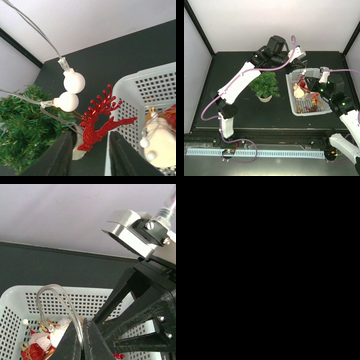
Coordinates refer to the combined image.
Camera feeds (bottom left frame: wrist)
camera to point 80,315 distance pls 48.2 cm from the camera.
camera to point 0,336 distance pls 37.9 cm from the camera.
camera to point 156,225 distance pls 13.0 cm from the camera.
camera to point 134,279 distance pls 18.5 cm from the camera.
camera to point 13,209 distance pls 60.5 cm from the camera.
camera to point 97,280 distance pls 58.4 cm from the camera.
